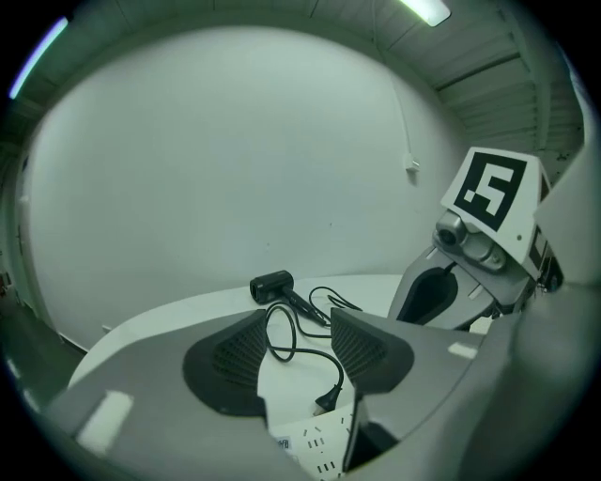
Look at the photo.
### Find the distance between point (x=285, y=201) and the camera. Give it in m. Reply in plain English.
The depth of point (x=285, y=201) is 0.485 m.

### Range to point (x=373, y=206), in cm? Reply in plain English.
Point (x=373, y=206) sits 59.2 cm from the camera.

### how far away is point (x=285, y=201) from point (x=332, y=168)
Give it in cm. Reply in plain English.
Point (x=285, y=201) lies at a distance from point (x=332, y=168) of about 23.3 cm.

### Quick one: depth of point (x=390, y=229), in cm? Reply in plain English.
Point (x=390, y=229) sits 64.1 cm from the camera.

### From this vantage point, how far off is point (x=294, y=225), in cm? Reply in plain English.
Point (x=294, y=225) sits 50.6 cm from the camera.

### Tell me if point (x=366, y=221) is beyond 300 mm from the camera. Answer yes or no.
Yes

